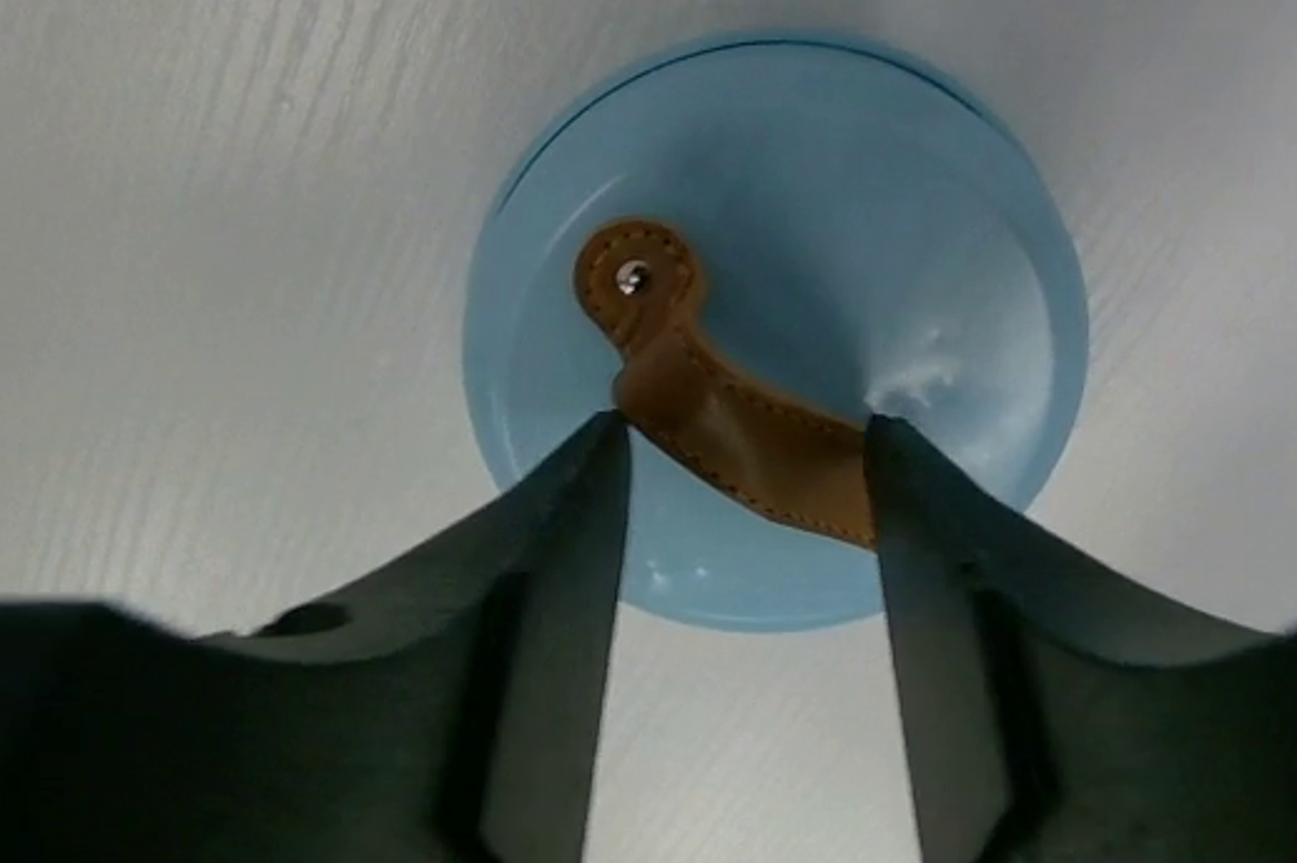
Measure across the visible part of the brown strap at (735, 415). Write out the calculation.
True size ≈ 6.3 cm
Opposite edges: (582, 249), (853, 542)
Size in pixels = √((853 - 582)² + (542 - 249)²) = 399 px
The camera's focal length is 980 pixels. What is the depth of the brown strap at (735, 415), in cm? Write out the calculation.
Distance = focal length × true size / size in pixels = 980 × 6.3 / 399 = 15.5 cm
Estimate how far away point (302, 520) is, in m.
0.187
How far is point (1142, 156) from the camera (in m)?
0.172
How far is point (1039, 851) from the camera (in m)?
0.069
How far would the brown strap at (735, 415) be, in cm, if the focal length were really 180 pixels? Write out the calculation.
Distance = focal length × true size / size in pixels = 180 × 6.3 / 399 = 2.8 cm
